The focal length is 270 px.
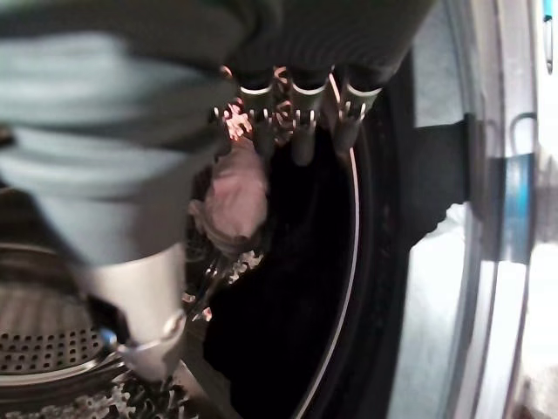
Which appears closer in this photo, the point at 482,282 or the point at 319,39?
the point at 319,39

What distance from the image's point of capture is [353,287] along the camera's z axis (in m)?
0.21

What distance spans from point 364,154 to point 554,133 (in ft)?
0.35

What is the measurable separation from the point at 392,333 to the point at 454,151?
4.69 inches

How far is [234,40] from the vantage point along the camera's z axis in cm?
6.0

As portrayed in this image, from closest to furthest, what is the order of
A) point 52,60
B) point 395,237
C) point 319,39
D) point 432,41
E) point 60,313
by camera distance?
point 52,60 → point 319,39 → point 432,41 → point 395,237 → point 60,313

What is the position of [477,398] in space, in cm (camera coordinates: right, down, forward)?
(12.4, 10.3, 16.1)

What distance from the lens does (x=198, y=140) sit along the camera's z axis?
0.227 ft

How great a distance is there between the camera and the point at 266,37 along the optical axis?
0.214 feet

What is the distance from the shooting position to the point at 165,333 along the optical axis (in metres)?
0.09

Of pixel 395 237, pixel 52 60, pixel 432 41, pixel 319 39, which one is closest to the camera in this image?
pixel 52 60

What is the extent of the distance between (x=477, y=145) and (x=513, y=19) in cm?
7.6

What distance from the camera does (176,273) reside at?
3.34 inches

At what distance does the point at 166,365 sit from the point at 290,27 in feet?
0.35

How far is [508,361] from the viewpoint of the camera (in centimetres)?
16.2

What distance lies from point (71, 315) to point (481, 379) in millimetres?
524

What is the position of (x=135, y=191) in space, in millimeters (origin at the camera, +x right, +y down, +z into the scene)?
(-30, -7, 63)

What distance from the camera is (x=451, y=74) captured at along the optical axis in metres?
0.14

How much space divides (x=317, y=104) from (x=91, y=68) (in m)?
0.11

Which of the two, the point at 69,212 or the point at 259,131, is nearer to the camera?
the point at 69,212

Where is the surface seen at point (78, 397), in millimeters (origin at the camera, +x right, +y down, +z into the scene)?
(-281, 262, 412)

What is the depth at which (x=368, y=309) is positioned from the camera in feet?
0.68

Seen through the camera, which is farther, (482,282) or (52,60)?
(482,282)
